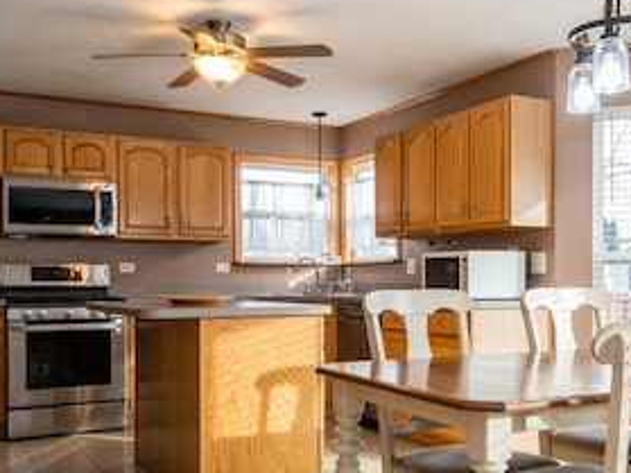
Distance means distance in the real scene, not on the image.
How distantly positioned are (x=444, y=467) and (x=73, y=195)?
402 cm

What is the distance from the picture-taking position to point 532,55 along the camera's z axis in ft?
15.9

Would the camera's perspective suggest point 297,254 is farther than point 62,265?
Yes

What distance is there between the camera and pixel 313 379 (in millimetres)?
3735

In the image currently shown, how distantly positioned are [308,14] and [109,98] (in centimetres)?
247

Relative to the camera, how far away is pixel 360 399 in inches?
96.5

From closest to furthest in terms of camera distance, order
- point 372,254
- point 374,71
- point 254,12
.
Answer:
point 254,12, point 374,71, point 372,254

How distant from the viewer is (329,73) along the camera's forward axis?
533 centimetres

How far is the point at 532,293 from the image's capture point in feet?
10.5

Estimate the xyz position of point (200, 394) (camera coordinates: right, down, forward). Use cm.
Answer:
(-51, 71, 348)

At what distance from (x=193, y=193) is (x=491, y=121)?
2516 millimetres

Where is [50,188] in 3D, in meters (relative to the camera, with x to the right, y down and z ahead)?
(-1.82, -0.31, 5.63)

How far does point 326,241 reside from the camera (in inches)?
275

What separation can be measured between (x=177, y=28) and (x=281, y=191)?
102 inches

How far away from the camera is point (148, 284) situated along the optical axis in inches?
251

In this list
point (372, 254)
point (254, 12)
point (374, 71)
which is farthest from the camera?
point (372, 254)

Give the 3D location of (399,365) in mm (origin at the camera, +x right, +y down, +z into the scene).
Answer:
(289, 444, 2638)

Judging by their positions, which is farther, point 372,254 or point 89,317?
point 372,254

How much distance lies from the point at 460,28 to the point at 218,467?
2675mm

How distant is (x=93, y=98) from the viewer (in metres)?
6.19

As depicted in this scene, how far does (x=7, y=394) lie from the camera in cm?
513

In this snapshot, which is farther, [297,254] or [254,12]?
[297,254]

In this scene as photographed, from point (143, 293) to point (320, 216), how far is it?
65.7 inches
